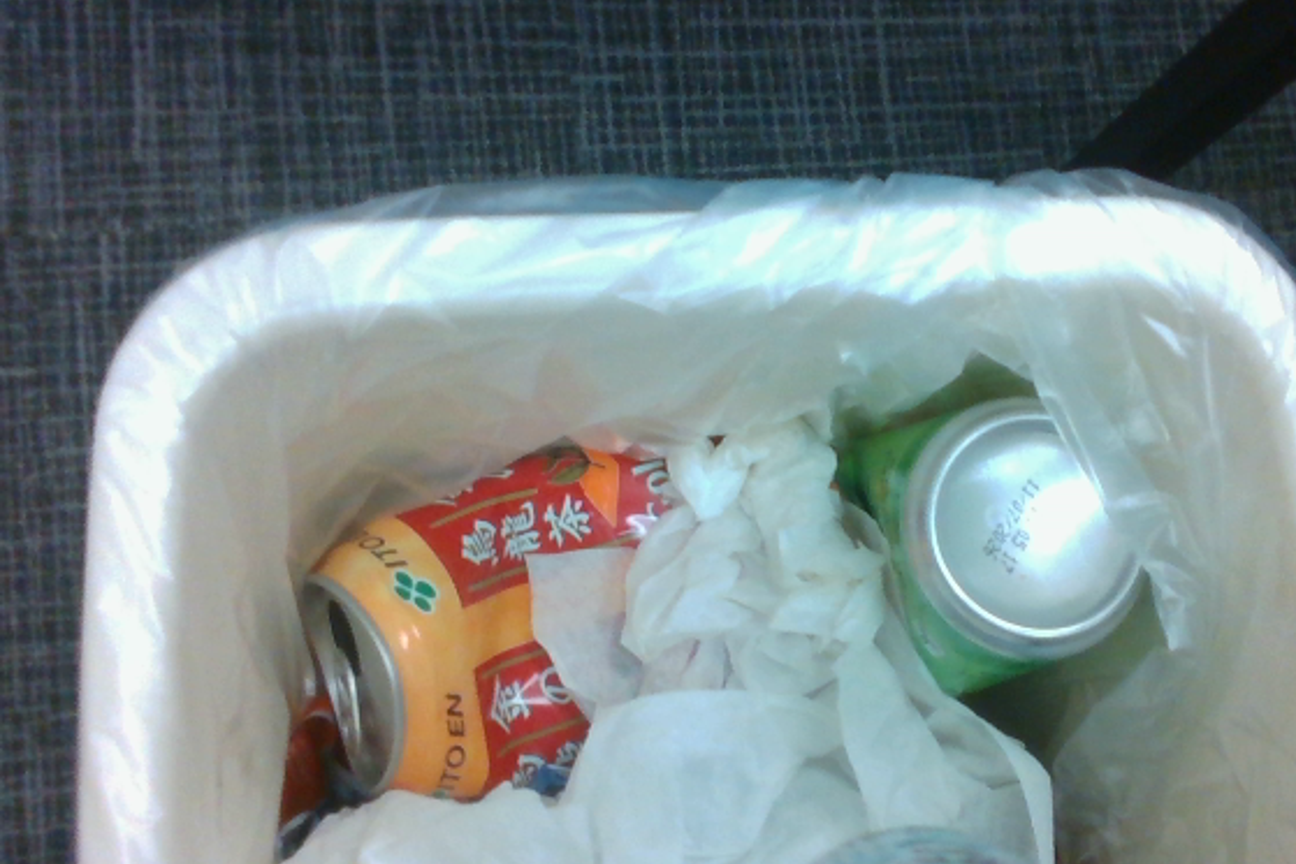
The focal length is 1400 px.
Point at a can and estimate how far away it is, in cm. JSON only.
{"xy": [1016, 575], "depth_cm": 33.6}
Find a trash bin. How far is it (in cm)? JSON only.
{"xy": [1264, 814], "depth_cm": 33.4}
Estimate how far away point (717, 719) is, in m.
0.34
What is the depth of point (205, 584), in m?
0.26
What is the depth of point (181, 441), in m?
0.24
